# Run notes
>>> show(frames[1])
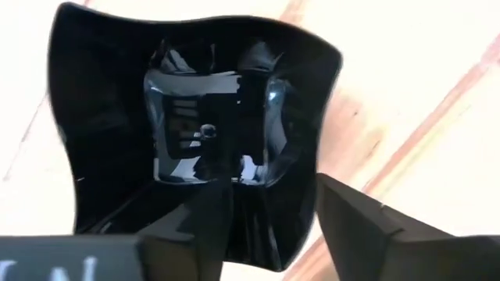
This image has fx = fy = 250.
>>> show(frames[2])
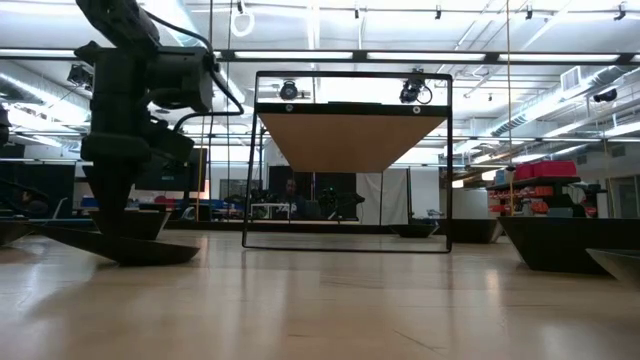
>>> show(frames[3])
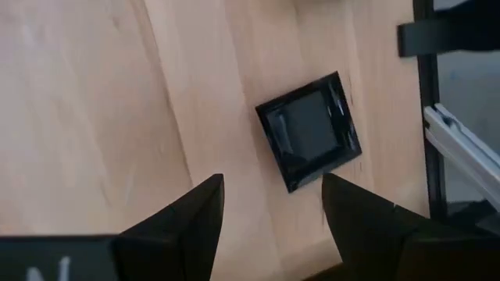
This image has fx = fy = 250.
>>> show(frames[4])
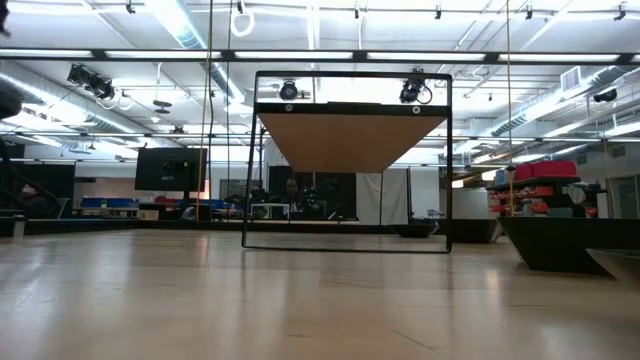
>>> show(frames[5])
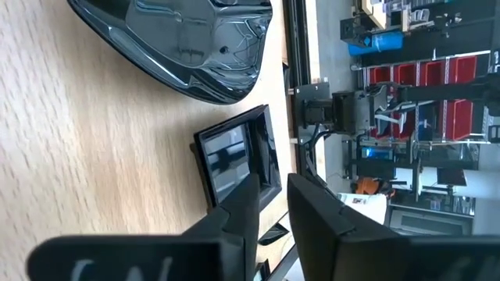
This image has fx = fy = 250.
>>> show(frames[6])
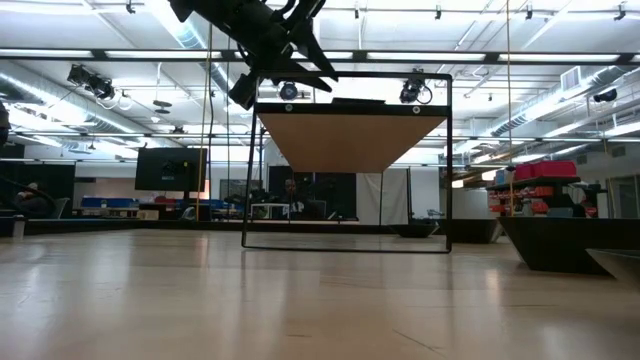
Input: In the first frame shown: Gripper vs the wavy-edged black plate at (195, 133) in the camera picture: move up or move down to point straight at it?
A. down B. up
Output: B
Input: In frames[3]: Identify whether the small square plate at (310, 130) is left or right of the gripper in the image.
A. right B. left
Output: A
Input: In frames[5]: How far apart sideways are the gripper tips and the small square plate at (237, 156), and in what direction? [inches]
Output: 0.7 in to the left
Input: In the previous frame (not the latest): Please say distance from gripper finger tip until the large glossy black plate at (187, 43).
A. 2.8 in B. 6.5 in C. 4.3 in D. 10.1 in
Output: A
